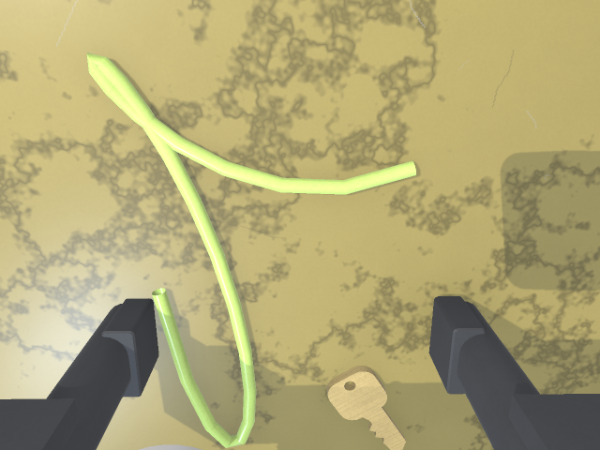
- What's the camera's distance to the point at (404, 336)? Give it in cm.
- About 16.8 centimeters.
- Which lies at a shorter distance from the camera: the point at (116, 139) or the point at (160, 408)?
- The point at (116, 139).
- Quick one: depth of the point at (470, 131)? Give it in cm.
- About 14.3 centimeters.
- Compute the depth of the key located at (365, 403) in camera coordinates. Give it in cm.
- About 17.4 centimeters.
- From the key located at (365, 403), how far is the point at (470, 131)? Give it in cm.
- About 9.8 centimeters.
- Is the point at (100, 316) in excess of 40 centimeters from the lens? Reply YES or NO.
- NO.
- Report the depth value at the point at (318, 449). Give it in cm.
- About 18.5 centimeters.
